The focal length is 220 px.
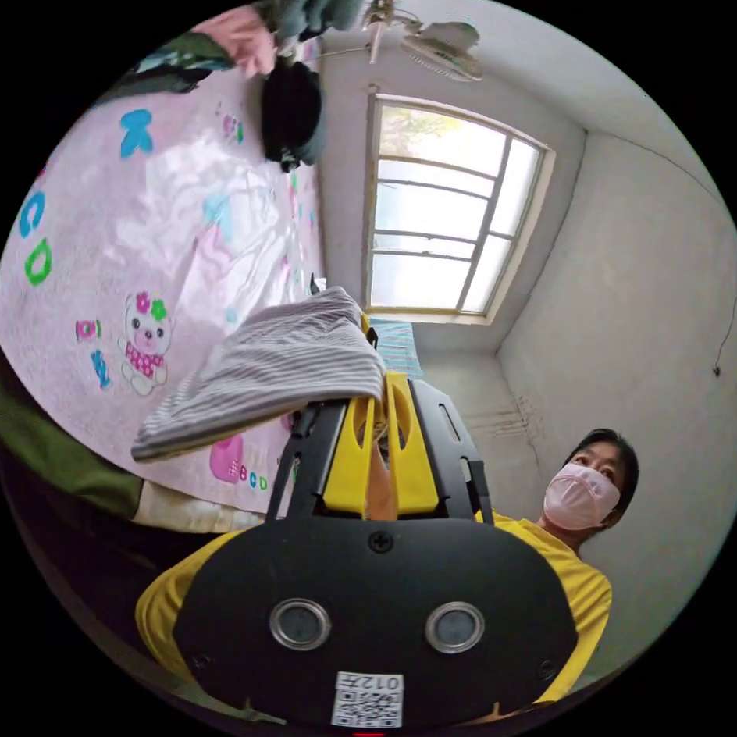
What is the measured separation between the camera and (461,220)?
6.441 ft

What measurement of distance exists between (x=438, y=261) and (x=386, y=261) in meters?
0.62

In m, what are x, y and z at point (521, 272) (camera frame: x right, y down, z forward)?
(1.884, -1.203, 2.205)

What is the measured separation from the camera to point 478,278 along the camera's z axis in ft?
8.33

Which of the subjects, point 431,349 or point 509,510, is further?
point 431,349

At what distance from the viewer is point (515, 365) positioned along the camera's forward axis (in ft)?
9.22

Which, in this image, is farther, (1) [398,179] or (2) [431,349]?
(2) [431,349]

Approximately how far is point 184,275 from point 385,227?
225.1cm

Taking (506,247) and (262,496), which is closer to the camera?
(262,496)

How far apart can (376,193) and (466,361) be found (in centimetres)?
255.2

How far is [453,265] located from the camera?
240.4 centimetres

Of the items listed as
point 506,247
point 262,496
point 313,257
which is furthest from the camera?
point 506,247

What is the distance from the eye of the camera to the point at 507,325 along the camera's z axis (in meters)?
2.85

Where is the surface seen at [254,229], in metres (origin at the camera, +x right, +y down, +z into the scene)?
(-0.365, -0.444, 0.571)

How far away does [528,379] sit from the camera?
254.6 cm

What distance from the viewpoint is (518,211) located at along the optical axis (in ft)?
5.93

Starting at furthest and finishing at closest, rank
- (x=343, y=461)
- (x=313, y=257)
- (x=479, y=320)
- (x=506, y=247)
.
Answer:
(x=479, y=320), (x=506, y=247), (x=313, y=257), (x=343, y=461)

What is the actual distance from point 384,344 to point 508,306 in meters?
1.84

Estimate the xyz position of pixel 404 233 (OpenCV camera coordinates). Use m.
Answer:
(0.376, -1.448, 2.110)

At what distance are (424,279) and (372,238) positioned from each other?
82.2 centimetres

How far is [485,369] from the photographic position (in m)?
3.09

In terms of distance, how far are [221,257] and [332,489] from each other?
593mm

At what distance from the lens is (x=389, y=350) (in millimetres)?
2348
